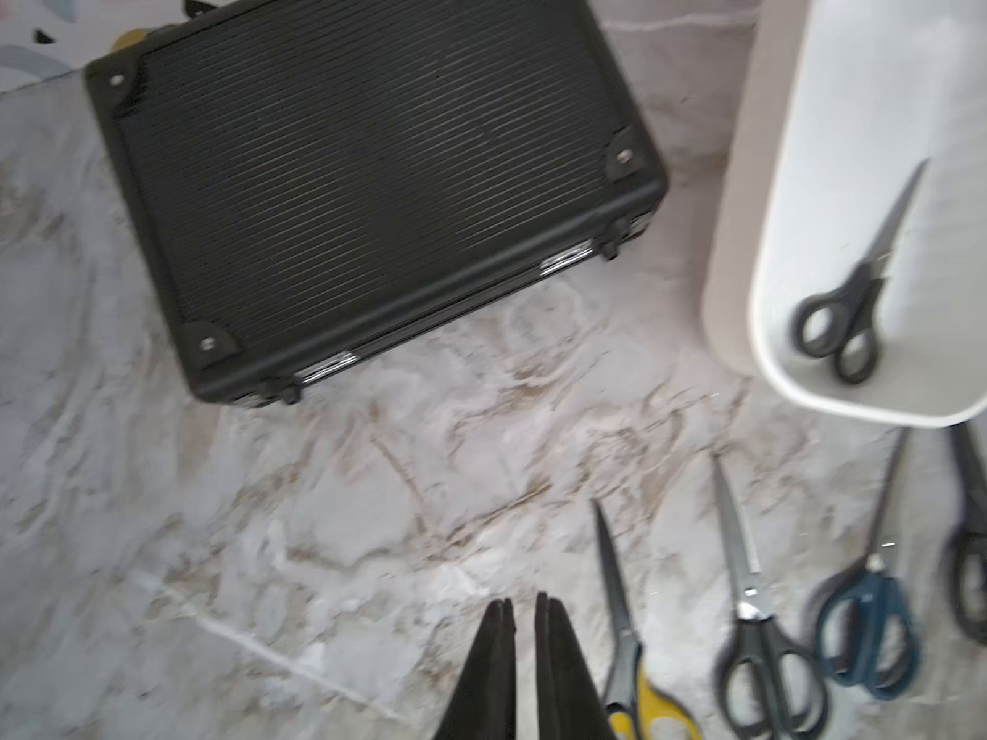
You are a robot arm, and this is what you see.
[request] How big is the gap between the gripper tips and the black case seen at (371, 160)?
[reply] ~229 mm
[request] gripper pushed 300 mm where it points... still short of the scissors seen at (840, 309)? Answer yes or no.
[reply] no
[request] Gripper needs to go left or right to reach the scissors seen at (840, 309)?
[reply] right
